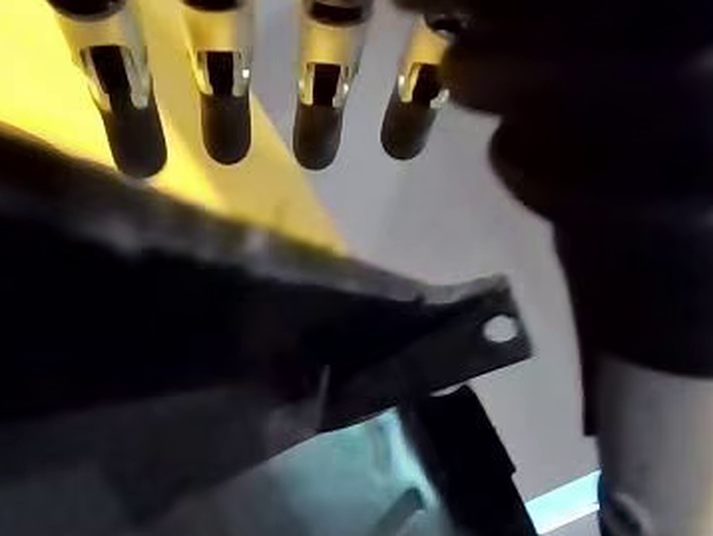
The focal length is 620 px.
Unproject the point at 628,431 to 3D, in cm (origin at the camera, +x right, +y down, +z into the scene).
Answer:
(4.0, 2.5, 9.8)

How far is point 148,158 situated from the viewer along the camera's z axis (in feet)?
0.384

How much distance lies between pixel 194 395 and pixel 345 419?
0.043 m

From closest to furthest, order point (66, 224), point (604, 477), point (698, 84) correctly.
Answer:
point (698, 84)
point (66, 224)
point (604, 477)

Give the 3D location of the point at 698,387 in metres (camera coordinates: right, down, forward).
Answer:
(0.044, 0.016, 0.086)

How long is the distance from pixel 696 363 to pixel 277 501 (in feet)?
0.235

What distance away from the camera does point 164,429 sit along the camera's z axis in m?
0.097

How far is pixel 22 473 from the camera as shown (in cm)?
6.8

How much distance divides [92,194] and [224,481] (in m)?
0.055

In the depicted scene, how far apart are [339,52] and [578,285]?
0.096 m

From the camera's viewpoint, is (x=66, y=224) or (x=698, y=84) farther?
(x=66, y=224)

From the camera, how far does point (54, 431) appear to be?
0.076 metres

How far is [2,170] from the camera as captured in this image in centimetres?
6.6

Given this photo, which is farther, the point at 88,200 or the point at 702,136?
the point at 88,200

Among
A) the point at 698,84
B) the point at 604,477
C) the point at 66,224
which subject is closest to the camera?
the point at 698,84

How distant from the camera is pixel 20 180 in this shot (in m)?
0.067

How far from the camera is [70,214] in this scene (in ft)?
0.231

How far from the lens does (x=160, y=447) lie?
0.093 m

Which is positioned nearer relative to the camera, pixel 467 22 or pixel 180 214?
pixel 467 22

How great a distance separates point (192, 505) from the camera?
3.64 inches

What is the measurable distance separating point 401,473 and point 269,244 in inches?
3.80

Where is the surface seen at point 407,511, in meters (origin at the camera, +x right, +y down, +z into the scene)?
(0.013, 0.063, 0.159)

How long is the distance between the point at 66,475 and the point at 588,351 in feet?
0.244
